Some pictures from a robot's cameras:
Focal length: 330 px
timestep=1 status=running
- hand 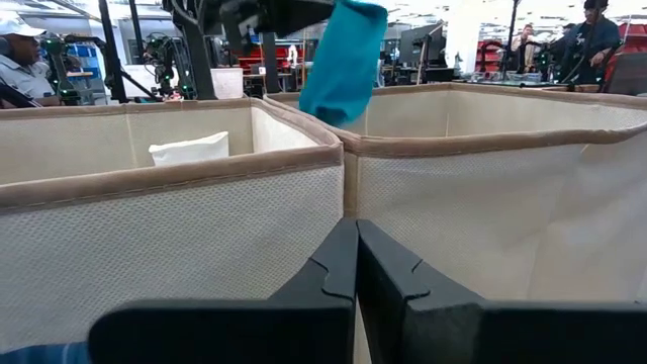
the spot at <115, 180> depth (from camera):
12 centimeters
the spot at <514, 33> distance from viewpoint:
388 centimeters
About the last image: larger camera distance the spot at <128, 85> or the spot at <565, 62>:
the spot at <565, 62>
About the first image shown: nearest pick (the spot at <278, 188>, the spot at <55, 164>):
the spot at <278, 188>
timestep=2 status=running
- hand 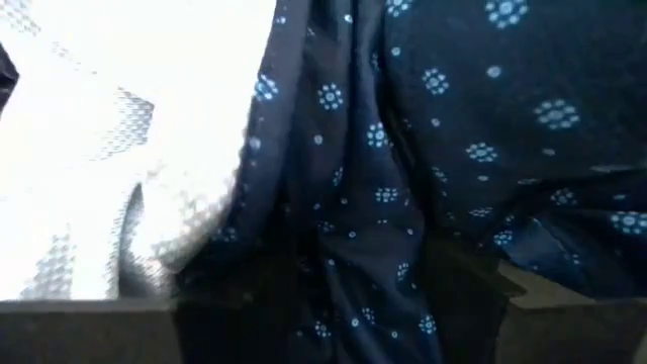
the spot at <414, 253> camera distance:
9 centimeters
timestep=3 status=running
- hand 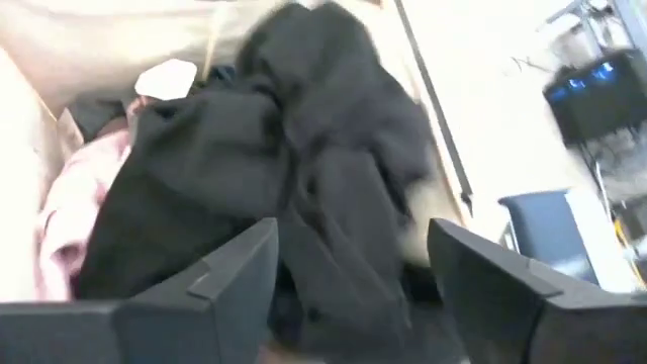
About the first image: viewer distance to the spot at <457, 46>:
414 centimeters
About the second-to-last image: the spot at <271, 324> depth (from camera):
8 centimeters
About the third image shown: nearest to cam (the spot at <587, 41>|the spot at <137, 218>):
the spot at <137, 218>
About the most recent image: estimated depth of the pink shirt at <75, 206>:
21 centimeters
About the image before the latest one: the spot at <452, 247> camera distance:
8 centimeters
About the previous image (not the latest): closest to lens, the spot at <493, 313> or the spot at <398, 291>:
the spot at <493, 313>
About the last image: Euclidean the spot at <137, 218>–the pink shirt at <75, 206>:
6 centimeters
